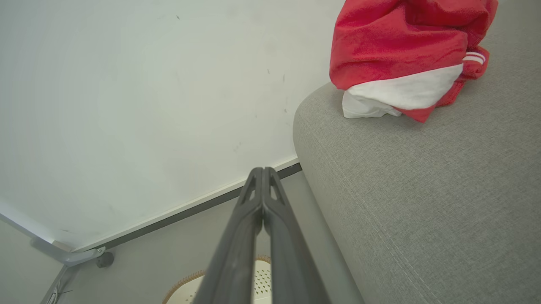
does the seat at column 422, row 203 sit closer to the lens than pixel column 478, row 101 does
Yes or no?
Yes
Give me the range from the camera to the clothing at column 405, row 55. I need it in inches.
8.5 inches
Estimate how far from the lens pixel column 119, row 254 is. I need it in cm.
84.1 centimetres
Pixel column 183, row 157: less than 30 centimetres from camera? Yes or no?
No
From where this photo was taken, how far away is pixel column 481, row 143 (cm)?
19.2 centimetres
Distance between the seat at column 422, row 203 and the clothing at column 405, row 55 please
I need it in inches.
6.2 inches
